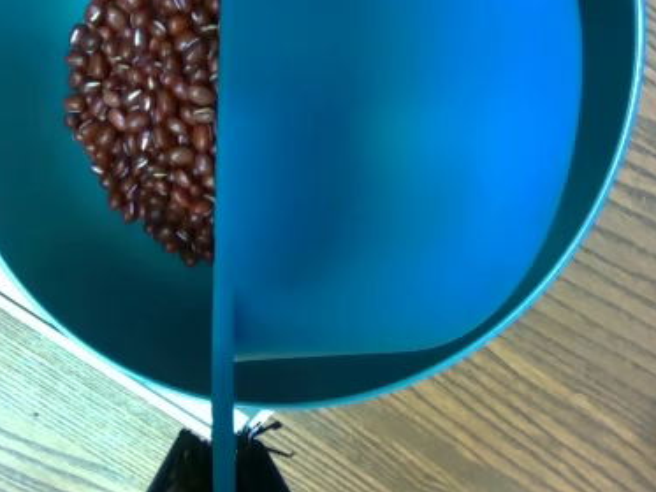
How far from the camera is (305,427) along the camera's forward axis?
276 millimetres

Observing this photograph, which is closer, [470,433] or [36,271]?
[36,271]

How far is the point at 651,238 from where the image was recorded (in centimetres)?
26.1

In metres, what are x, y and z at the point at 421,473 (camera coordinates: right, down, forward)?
(0.044, 0.111, 0.286)

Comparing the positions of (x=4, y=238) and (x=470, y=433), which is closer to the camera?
(x=4, y=238)

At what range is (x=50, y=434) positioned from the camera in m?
0.268

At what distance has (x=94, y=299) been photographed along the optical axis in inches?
6.42

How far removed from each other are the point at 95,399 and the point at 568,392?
222 millimetres

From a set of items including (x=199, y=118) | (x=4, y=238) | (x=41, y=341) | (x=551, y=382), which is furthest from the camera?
(x=551, y=382)

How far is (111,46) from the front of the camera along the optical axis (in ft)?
0.561

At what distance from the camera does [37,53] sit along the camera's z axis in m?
0.161

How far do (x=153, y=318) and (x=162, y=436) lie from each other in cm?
12.6

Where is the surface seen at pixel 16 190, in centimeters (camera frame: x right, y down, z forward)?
(-9.0, -1.6, 15.3)

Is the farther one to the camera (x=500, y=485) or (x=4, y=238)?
(x=500, y=485)

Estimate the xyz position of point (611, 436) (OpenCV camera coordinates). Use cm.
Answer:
(12.9, 8.9, 28.6)

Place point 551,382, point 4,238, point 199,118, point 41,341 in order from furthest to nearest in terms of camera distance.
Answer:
point 551,382
point 41,341
point 199,118
point 4,238

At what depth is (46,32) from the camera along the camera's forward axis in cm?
16.3

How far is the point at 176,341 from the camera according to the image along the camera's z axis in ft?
0.554

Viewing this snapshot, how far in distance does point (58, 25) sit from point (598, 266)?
23.2 centimetres

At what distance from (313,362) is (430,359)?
0.032 metres

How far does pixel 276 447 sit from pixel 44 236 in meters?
0.168

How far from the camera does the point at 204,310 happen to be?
18.8 cm

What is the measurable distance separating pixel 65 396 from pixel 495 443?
0.684 feet
